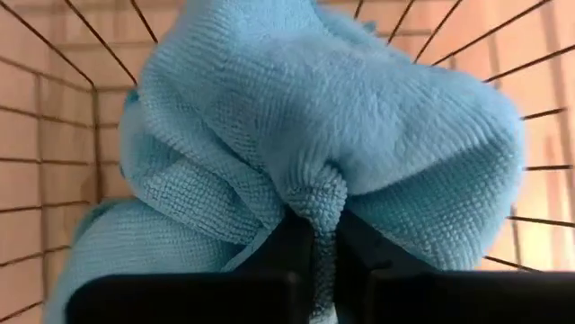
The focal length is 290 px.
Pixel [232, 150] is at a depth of 4.2 inches.
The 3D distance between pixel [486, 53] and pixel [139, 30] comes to 10.4 inches.
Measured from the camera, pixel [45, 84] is 7.7 inches away.
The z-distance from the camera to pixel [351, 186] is 3.6 inches.
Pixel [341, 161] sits 3.5 inches from the camera.
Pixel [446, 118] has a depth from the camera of 3.4 inches.
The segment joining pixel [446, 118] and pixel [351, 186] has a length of 1.4 inches.
